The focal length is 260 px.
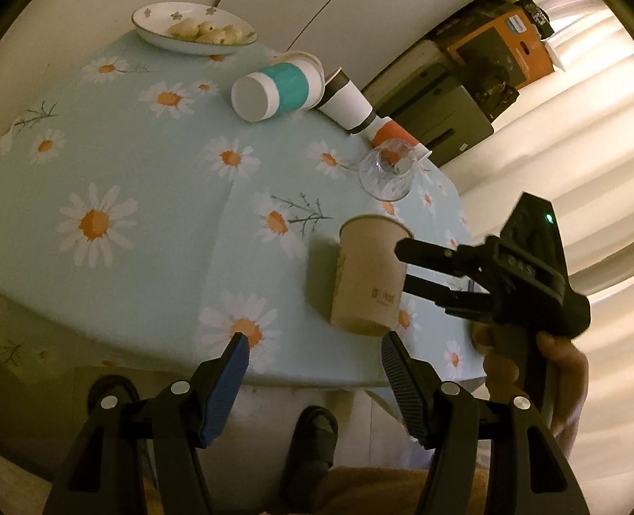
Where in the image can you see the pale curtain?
(578, 128)

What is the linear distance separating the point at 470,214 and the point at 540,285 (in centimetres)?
110.8

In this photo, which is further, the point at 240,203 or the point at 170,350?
the point at 240,203

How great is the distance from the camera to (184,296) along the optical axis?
155mm

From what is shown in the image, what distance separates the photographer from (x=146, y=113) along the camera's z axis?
18.0cm

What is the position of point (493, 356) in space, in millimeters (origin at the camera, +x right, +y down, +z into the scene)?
(155, 85, 179)

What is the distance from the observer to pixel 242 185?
0.714 ft

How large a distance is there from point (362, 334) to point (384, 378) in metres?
0.064

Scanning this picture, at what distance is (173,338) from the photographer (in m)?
0.140

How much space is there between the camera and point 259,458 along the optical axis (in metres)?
0.465

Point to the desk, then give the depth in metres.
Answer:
(147, 179), 0.164 metres

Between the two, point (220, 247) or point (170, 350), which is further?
point (220, 247)

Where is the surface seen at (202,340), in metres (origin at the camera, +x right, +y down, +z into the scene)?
(-0.074, 0.053, 0.151)

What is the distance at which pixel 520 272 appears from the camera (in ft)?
0.418

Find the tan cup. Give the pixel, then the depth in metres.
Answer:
(369, 276), 0.192 metres

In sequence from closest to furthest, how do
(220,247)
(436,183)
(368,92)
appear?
(220,247)
(436,183)
(368,92)

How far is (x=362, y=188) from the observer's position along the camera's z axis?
32.9 cm

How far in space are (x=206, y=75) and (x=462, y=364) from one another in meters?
0.536

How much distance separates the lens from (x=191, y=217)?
178mm

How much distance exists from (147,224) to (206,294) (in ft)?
0.218
